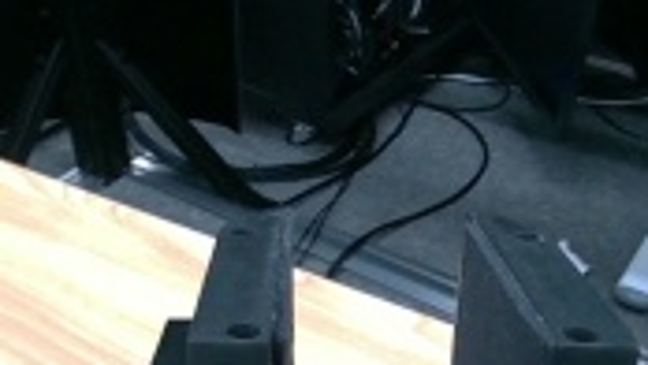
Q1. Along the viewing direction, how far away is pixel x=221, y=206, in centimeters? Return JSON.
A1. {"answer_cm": 153.7}

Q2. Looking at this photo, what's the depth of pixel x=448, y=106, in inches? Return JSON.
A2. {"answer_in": 74.8}

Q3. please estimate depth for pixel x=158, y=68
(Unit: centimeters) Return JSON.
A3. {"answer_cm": 151.6}

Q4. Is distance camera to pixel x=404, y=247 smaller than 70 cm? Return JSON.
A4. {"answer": false}

